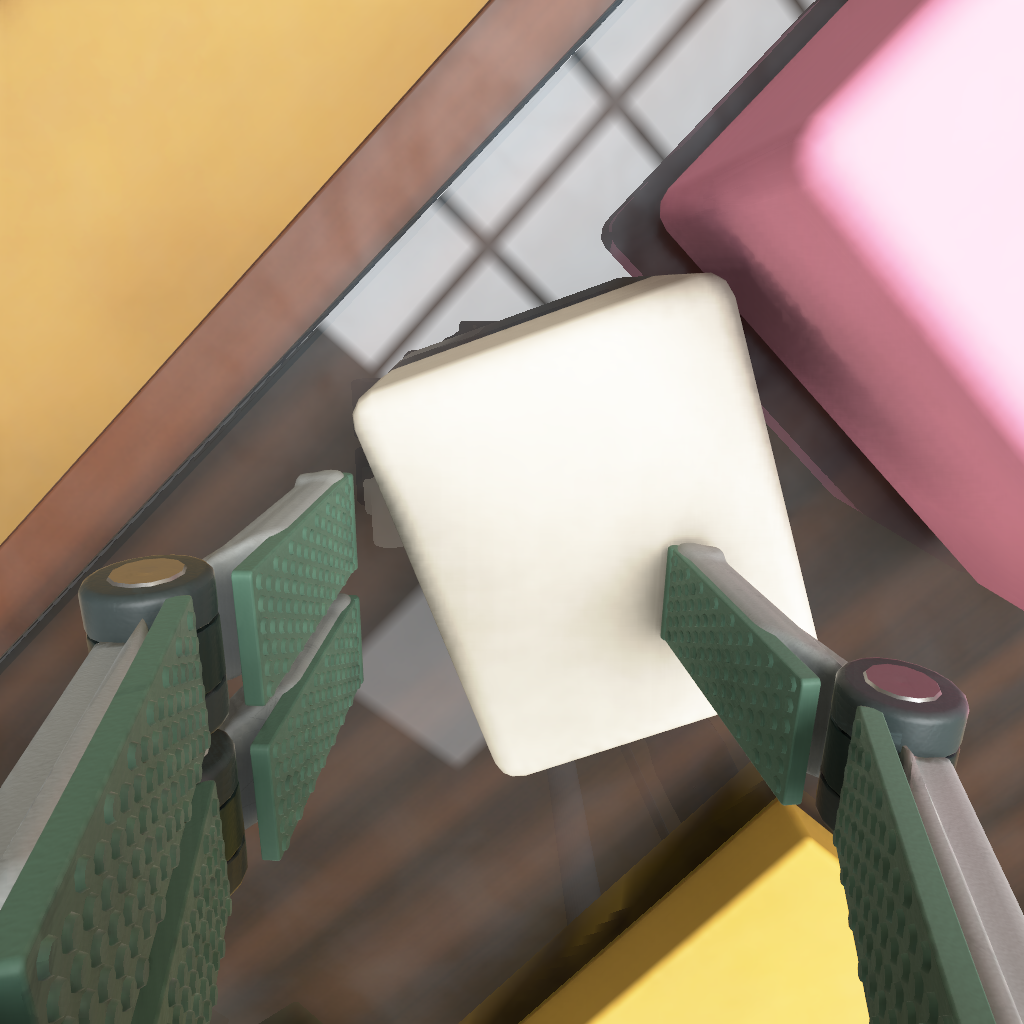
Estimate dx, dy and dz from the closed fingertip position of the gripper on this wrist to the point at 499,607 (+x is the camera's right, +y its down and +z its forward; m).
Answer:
(-0.005, 0.000, 0.017)

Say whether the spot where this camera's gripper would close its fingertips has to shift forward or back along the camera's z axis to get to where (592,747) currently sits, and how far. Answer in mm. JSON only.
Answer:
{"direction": "forward", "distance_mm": 32}

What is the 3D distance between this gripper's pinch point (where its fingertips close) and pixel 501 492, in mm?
32

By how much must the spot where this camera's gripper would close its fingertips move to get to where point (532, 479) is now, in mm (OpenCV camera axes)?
(3, -34, 7)

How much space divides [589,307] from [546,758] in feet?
0.411

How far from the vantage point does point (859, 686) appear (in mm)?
119

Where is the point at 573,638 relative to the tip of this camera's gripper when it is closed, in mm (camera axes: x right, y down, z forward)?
(14, 9, 21)

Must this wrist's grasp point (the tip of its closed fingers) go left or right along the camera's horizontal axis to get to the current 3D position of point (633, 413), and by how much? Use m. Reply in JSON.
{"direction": "right", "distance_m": 0.028}

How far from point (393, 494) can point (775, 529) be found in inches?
3.90

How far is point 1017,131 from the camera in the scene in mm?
115

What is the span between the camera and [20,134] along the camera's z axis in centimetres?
77.4

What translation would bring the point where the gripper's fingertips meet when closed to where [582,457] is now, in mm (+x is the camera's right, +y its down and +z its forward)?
(15, -39, 6)

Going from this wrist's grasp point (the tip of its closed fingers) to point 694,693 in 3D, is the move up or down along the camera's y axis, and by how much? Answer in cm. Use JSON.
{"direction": "down", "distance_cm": 2.5}

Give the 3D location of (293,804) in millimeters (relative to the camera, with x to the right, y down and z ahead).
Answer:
(-43, 58, 143)

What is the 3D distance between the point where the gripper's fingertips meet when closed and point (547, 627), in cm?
2.2

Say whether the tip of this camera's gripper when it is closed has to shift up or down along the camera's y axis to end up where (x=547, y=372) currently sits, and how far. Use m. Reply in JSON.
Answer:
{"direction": "up", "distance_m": 0.059}

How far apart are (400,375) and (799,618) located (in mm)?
126

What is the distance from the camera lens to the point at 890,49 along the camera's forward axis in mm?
114

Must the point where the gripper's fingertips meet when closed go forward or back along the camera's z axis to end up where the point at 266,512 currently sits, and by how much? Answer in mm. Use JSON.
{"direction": "back", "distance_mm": 21}

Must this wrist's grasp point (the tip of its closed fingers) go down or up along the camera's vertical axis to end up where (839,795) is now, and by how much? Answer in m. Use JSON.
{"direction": "down", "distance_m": 0.023}
